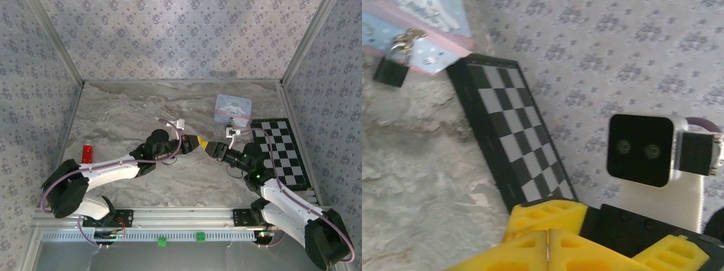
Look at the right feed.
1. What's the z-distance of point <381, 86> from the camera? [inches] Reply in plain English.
In this image, the depth of point <381, 86> is roughly 13 in.
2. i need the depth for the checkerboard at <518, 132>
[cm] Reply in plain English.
The depth of the checkerboard at <518, 132> is 47 cm.
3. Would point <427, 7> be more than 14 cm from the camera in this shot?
Yes
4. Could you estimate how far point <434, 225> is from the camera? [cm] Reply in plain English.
Measured from the camera, point <434, 225> is 31 cm away.
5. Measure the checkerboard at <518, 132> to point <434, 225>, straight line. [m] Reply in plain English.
In the real scene, the checkerboard at <518, 132> and point <434, 225> are separated by 0.21 m, point to point.
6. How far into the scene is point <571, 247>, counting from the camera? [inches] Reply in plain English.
In camera coordinates, point <571, 247> has a depth of 3 in.
